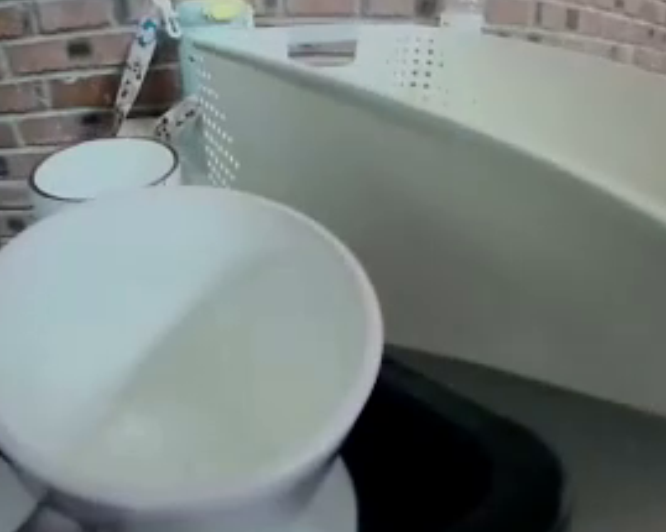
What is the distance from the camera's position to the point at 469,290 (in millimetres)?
96

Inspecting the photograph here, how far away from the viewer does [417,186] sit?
9.7cm

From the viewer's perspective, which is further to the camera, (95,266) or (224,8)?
(224,8)

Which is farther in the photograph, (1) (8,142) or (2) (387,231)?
(1) (8,142)

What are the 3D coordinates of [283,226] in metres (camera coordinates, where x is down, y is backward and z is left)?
(-0.011, -0.108, 0.014)

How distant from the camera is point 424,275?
108 mm

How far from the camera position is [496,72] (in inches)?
11.77

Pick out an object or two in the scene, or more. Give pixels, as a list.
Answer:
- plain white cup (169, 350)

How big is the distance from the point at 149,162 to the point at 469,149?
0.154 metres

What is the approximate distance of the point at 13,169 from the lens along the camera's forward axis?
437 millimetres

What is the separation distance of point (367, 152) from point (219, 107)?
137 mm

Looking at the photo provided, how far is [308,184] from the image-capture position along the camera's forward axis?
0.150 metres

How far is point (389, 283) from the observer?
122mm

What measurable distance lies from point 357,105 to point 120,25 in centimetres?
48.1

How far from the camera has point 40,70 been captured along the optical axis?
36.5cm

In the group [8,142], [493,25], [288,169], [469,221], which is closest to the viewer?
[469,221]

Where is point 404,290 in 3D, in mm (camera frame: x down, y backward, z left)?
(7, -117, -21)

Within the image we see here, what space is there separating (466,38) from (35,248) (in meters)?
0.363
